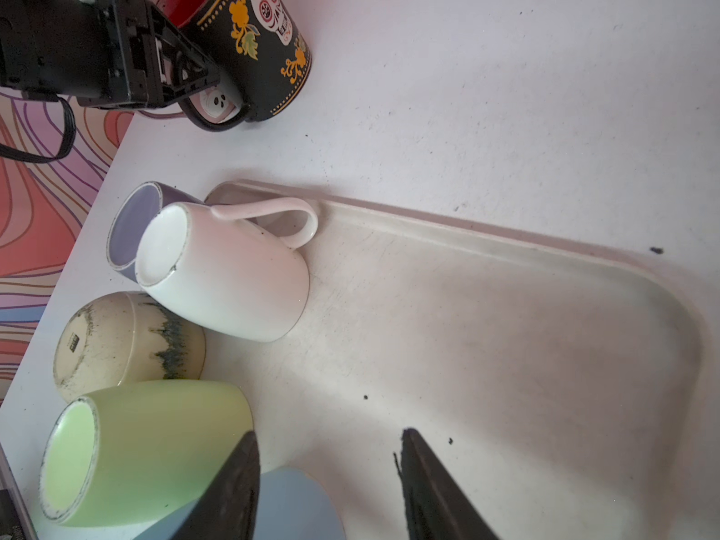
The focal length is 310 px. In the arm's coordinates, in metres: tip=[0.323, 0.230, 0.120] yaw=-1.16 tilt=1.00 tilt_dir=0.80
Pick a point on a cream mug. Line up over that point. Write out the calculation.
Cream mug: pixel (225, 274)
Where the gripper would land: (412, 432)
Gap right in the image ≈ -0.082 m
Gap up in the image ≈ 0.083 m
Image right, in the arm's axes = (cos(yaw), sin(yaw)) = (cos(-1.16), sin(-1.16)) = (0.399, -0.917)
Image up, in the arm's axes = (-sin(yaw), cos(yaw)) = (0.917, 0.399)
Move = gap right × image right + gap up × image up = -0.082 × (0.399, -0.917) + 0.083 × (0.917, 0.399) = (0.043, 0.108) m
New position = tip + move = (0.323, 0.230) + (0.043, 0.108) = (0.366, 0.338) m
Distance to move = √(0.043² + 0.108²) = 0.116 m
Lined up already (within 0.02 m)? 0.116 ≥ 0.02, so no
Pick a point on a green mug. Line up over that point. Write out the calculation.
Green mug: pixel (140, 446)
Where the gripper would land: (412, 432)
Gap right in the image ≈ -0.131 m
Gap up in the image ≈ -0.005 m
Image right, in the arm's axes = (cos(yaw), sin(yaw)) = (cos(-1.16), sin(-1.16)) = (0.399, -0.917)
Image up, in the arm's axes = (-sin(yaw), cos(yaw)) = (0.917, 0.399)
Move = gap right × image right + gap up × image up = -0.131 × (0.399, -0.917) + (-0.005) × (0.917, 0.399) = (-0.057, 0.118) m
New position = tip + move = (0.323, 0.230) + (-0.057, 0.118) = (0.266, 0.348) m
Distance to move = √((-0.057)² + 0.118²) = 0.131 m
Lined up already (within 0.02 m)? 0.131 ≥ 0.02, so no
